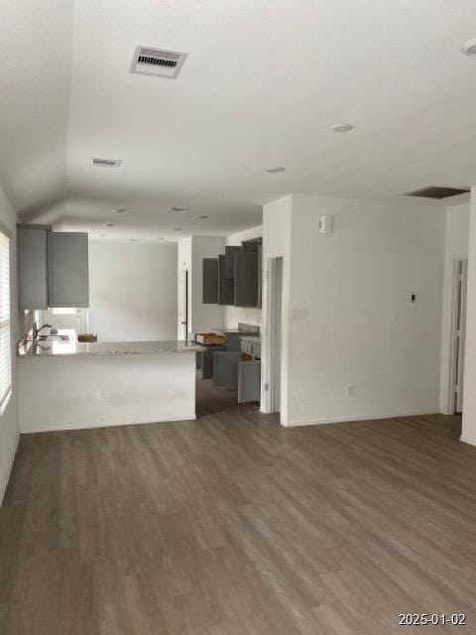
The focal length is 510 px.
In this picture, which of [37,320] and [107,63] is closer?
[107,63]

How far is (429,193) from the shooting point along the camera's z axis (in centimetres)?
551

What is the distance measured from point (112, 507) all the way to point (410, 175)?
3724 millimetres

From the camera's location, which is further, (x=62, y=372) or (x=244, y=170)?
(x=62, y=372)

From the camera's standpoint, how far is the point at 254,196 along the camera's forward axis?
5.73 m

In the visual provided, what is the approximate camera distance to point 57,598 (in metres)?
2.57

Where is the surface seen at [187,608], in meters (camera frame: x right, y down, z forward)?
(-0.24, 1.41, 2.48)

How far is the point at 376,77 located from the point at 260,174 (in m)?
2.16

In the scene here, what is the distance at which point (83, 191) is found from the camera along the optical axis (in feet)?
18.2

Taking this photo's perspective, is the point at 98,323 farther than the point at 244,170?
Yes

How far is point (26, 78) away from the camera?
223 cm

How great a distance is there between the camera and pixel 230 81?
102 inches

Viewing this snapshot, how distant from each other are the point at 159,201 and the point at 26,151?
112 inches

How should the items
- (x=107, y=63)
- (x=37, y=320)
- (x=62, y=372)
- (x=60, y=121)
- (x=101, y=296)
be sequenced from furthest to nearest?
(x=101, y=296)
(x=37, y=320)
(x=62, y=372)
(x=60, y=121)
(x=107, y=63)

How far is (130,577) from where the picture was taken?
9.04 ft

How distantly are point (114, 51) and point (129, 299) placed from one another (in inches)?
384

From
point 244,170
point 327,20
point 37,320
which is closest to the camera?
point 327,20

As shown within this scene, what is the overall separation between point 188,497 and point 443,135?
313 cm

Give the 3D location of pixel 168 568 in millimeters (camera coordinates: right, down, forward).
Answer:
(-389, 1393, 2850)

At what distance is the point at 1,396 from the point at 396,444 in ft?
12.2

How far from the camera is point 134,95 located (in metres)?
2.78

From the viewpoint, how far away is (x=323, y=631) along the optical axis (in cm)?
233

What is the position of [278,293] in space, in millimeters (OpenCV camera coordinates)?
(500, -302, 6371)
